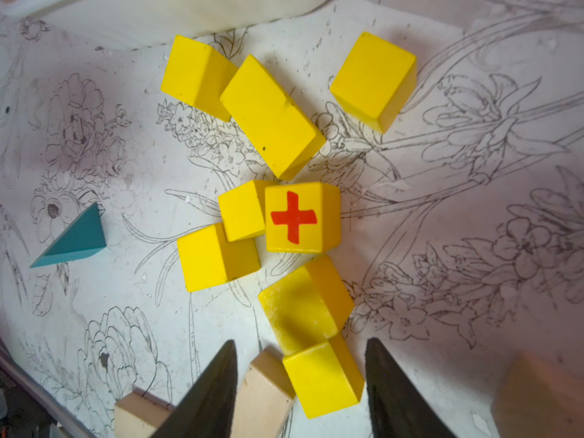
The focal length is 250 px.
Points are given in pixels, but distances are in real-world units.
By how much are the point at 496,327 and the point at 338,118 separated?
0.114 m

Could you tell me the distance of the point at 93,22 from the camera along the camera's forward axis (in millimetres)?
150

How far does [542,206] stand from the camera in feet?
0.308

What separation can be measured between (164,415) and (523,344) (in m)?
0.229

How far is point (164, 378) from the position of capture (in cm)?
19.7

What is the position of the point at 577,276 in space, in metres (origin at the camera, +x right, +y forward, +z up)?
(0.109, 0.090, -0.020)

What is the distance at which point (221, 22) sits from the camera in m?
0.141

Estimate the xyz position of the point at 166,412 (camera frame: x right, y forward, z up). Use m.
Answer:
(-0.095, 0.193, -0.136)

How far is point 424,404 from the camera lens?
0.065 metres

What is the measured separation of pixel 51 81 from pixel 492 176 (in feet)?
1.266

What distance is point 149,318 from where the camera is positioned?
20.2 cm

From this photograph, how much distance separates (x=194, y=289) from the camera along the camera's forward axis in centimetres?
13.7

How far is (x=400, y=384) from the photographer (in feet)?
0.233

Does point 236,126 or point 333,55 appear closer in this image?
point 333,55

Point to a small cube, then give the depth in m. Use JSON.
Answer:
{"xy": [322, 379], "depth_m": 0.122}

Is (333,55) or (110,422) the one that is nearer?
(333,55)

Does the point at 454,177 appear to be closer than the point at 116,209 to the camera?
Yes

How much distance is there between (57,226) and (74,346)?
0.374 feet
